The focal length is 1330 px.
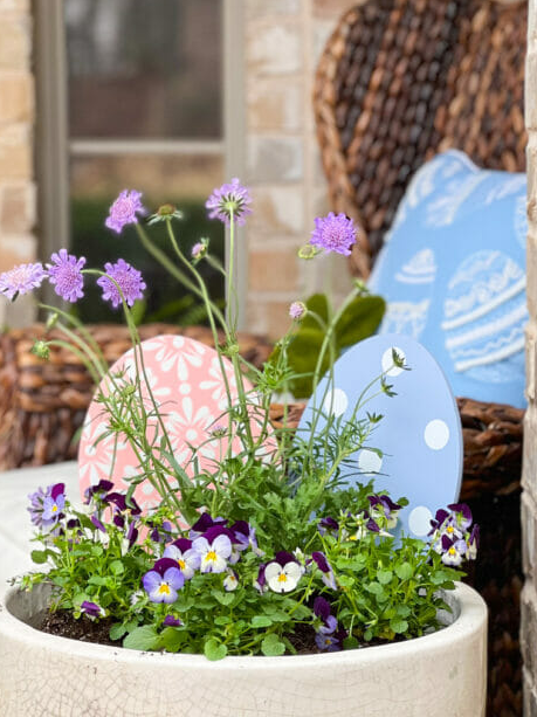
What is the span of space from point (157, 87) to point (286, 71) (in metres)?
0.33

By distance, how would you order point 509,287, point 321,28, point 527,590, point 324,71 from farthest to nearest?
point 321,28, point 324,71, point 509,287, point 527,590

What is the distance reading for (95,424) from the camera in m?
1.39

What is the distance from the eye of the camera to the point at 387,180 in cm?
219

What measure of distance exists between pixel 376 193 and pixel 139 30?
0.92 m

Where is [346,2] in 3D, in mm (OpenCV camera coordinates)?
(155, -703, 2675)

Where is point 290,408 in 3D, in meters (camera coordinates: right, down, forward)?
(0.02, 0.05, 1.41)

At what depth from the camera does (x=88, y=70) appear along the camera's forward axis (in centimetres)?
288

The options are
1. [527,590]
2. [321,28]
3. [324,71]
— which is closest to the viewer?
[527,590]

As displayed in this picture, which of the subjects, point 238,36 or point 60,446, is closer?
point 60,446

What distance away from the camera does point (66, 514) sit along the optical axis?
1.23 metres

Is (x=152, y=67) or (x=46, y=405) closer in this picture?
(x=46, y=405)

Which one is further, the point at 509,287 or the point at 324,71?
the point at 324,71

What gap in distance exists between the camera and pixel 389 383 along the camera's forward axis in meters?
1.28

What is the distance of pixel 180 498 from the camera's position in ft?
3.97

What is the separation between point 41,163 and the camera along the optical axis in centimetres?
285

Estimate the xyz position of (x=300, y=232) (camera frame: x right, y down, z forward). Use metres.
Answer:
(0.06, -0.26, 2.74)

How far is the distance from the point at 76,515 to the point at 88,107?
1838 millimetres

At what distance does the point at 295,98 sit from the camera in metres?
2.71

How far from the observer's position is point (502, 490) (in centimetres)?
146

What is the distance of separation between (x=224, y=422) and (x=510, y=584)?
0.43 m

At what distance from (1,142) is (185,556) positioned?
1846mm

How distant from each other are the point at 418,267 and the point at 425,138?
42 cm
